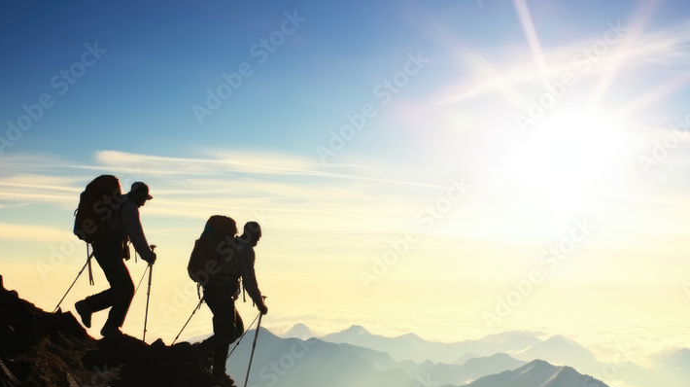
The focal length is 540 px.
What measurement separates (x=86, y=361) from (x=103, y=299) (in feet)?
6.63

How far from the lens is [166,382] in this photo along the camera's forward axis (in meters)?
14.3

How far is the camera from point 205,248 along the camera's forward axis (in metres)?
15.0

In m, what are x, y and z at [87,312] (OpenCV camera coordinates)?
(-6.87, 3.18, 13.71)

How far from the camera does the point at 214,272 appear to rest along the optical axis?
48.3 feet

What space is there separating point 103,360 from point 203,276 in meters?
3.73

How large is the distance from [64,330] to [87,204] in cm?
446

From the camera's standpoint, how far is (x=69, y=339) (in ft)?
49.0

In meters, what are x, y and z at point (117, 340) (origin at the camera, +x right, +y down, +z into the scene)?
(-6.70, 4.33, 15.11)

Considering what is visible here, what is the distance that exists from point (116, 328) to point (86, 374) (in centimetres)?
151

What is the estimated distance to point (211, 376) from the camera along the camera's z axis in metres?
15.4

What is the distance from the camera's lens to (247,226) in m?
15.3

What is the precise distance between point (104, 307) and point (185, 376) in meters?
2.92

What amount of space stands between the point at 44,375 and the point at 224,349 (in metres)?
4.91

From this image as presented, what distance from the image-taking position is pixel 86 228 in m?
13.5

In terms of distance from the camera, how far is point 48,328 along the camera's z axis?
14.6 meters

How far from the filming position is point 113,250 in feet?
44.7

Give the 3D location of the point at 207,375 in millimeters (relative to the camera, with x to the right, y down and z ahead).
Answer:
(-3969, 5241, 14956)
